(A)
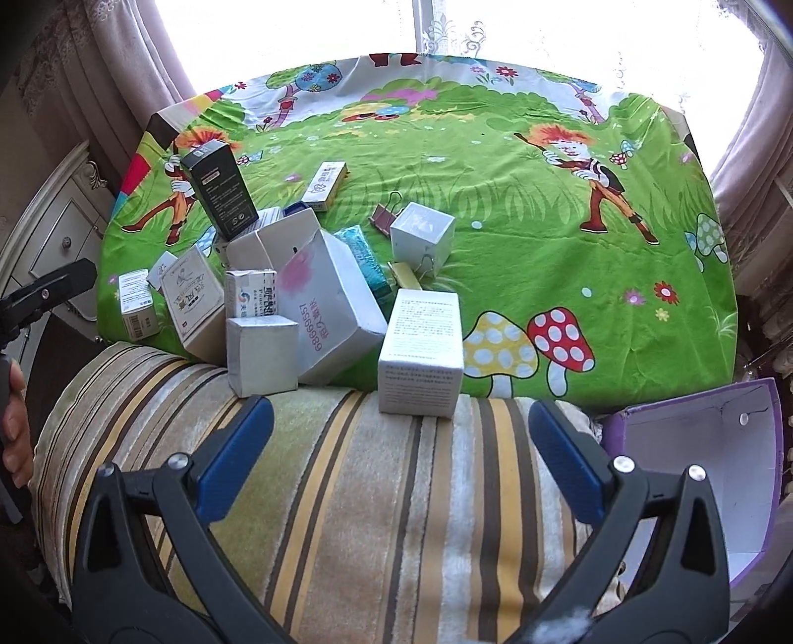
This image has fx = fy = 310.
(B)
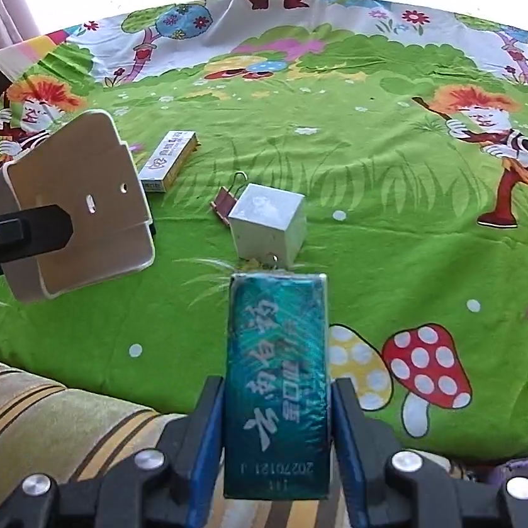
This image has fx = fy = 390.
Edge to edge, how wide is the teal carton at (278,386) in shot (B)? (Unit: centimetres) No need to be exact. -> 3 cm
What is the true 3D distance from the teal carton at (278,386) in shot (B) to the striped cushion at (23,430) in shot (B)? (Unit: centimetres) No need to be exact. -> I get 14 cm.
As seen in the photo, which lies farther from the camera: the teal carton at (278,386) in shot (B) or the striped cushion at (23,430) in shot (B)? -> I'd go with the striped cushion.
